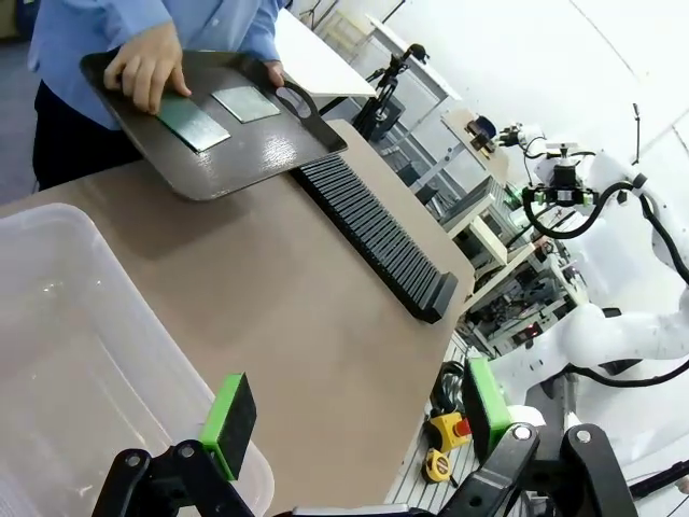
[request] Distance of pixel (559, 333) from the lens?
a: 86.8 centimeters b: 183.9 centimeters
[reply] a
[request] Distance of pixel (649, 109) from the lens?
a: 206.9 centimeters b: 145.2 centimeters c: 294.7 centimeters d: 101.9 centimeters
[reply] c
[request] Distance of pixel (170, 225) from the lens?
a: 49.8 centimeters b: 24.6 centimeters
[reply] a
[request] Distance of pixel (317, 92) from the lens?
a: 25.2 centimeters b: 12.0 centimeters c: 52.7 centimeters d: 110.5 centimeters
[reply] d
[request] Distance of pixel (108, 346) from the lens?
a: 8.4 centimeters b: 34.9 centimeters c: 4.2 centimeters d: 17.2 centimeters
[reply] b
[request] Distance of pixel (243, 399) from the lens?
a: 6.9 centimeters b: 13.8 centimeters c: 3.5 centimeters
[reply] b
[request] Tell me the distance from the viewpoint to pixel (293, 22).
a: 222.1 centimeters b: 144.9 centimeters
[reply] b
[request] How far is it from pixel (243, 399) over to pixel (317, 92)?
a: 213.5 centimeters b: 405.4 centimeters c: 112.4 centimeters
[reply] c
